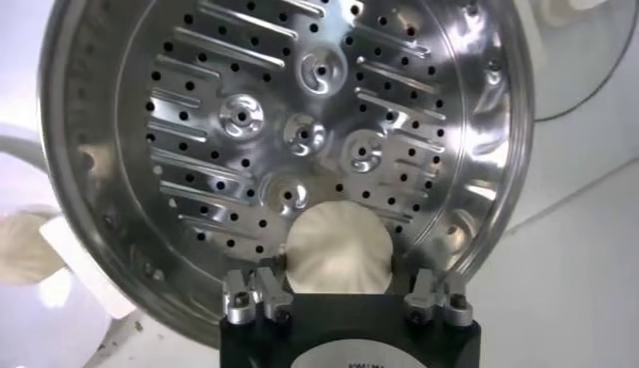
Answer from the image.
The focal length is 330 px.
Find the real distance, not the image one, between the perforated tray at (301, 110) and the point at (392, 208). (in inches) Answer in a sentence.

The actual distance between the perforated tray at (301, 110) and the point at (392, 208) is close to 4.6 inches.

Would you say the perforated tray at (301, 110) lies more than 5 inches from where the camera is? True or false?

True

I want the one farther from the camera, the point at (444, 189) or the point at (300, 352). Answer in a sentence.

Between the point at (444, 189) and the point at (300, 352), the greater distance from the camera belongs to the point at (444, 189).

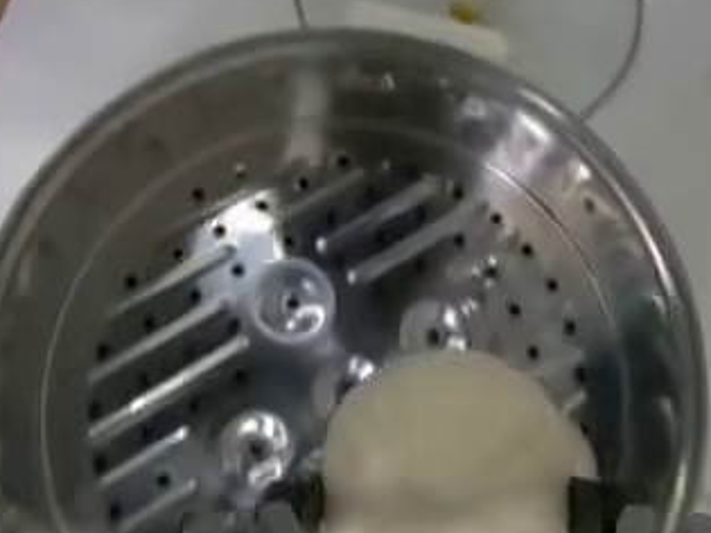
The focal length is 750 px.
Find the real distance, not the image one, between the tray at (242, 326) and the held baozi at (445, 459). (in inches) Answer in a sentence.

The actual distance between the tray at (242, 326) and the held baozi at (445, 459) is close to 6.7 inches.

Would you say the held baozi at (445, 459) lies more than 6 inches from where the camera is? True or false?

True

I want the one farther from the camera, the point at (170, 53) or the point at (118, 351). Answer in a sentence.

Between the point at (170, 53) and the point at (118, 351), the greater distance from the camera belongs to the point at (170, 53).

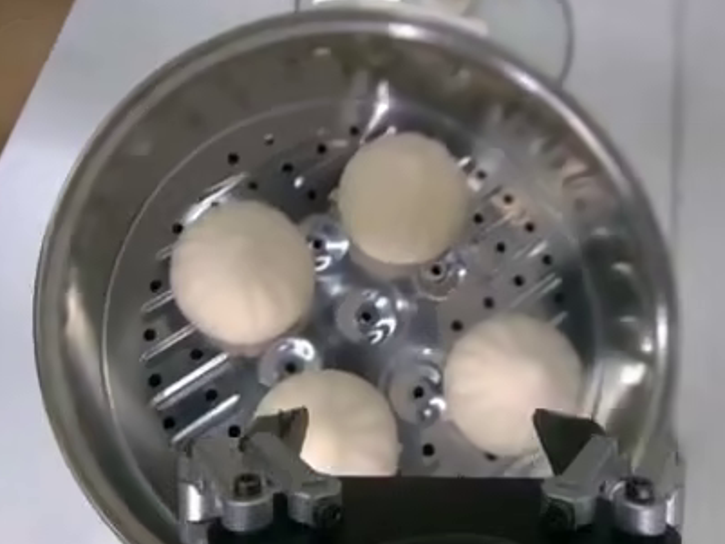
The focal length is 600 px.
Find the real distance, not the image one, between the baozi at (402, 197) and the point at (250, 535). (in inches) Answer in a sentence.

The actual distance between the baozi at (402, 197) and the point at (250, 535) is close to 8.9 inches.

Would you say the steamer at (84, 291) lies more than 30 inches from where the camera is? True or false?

False

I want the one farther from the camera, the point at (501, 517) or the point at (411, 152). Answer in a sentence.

Between the point at (501, 517) and the point at (411, 152), the greater distance from the camera belongs to the point at (411, 152).

